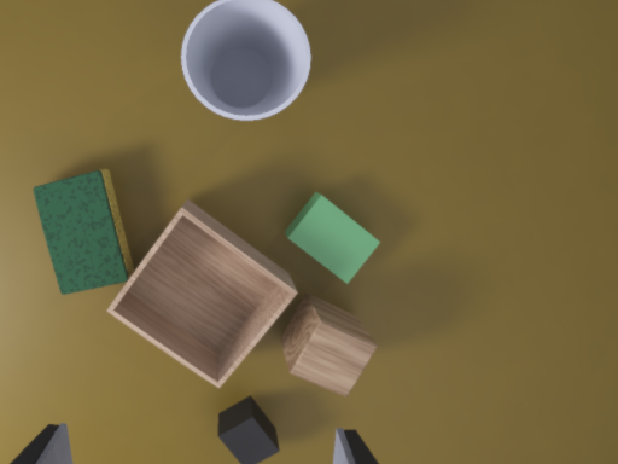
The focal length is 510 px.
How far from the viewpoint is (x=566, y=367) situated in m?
0.532

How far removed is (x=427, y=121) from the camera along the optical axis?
456mm

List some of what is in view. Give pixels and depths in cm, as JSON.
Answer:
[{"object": "sponge", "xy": [83, 232], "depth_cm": 39.1}, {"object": "block", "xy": [326, 346], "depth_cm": 39.5}, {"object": "cup", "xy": [245, 57], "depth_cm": 41.7}, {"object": "bin", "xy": [203, 295], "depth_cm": 44.7}]

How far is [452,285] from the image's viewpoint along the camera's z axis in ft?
1.599

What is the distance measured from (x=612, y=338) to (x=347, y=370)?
1.193 feet

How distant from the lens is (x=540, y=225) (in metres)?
0.493

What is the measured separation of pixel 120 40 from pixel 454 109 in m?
0.308

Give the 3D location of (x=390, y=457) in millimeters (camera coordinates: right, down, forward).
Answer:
(93, 240, 513)

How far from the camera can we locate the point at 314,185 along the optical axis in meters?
0.449

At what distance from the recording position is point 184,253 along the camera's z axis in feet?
1.436

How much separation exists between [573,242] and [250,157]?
0.351 meters

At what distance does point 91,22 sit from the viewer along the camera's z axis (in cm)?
39.2

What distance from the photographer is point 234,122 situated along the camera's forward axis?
42.9 centimetres

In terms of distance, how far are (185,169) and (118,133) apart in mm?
66

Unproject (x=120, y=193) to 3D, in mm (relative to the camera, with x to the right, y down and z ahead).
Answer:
(-163, -33, 423)
